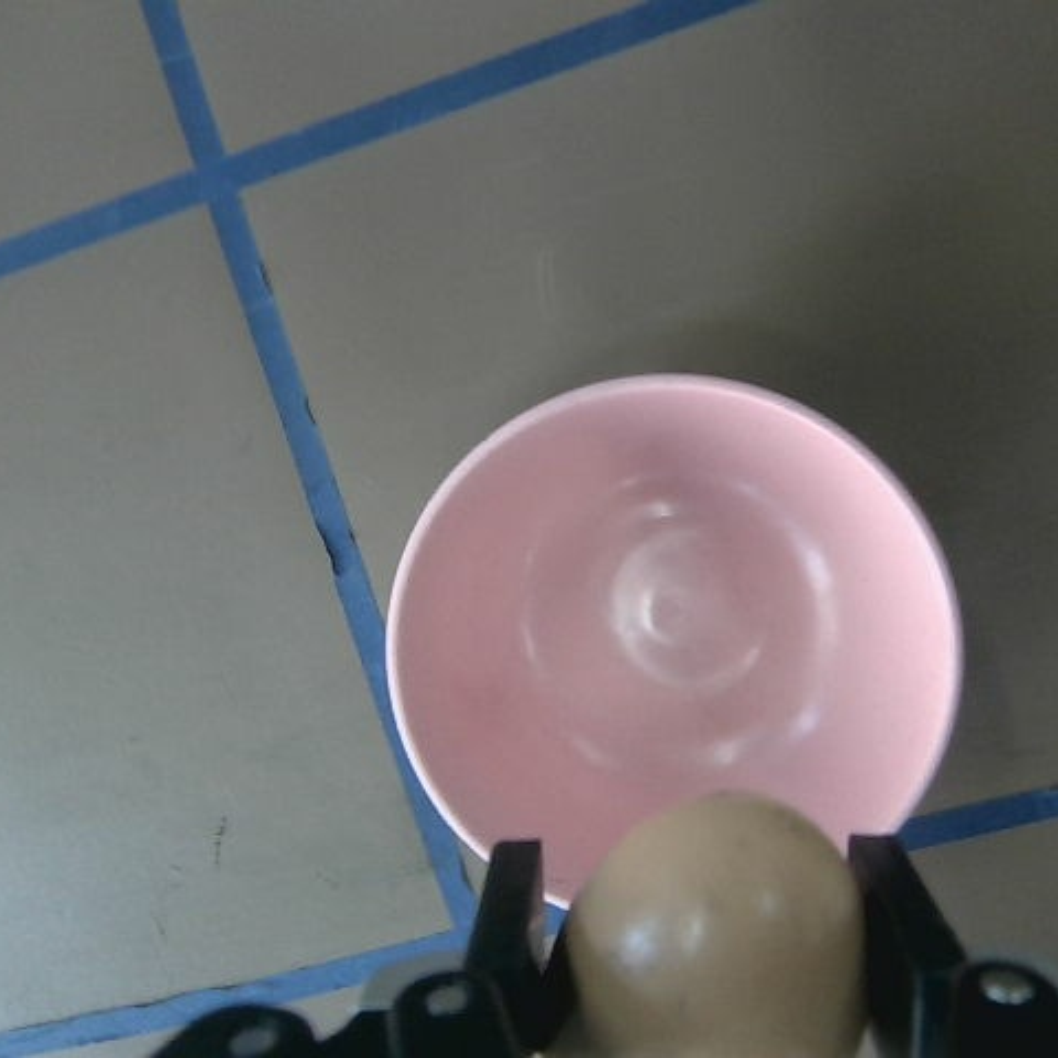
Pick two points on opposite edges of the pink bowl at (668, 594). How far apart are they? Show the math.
Physical span: about 13.2 cm
Opposite edges: (391, 683), (943, 568)
Span in the image = sqrt((943 - 391)^2 + (683 - 568)^2) = 564 px
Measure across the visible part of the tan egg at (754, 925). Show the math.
Physical span: about 4.1 cm
Opposite edges: (565, 925), (862, 925)
Span in the image = 862 - 565 = 297 px
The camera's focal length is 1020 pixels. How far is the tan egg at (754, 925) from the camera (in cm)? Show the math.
Depth = focal length * physical span / span in the image = 1020 * 4.1 / 297 = 14.1 cm
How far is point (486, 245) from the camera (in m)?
0.279
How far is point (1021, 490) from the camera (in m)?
0.274
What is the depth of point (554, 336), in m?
0.281
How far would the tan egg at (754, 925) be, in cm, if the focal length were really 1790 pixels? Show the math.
Depth = focal length * physical span / span in the image = 1790 * 4.1 / 297 = 24.7 cm
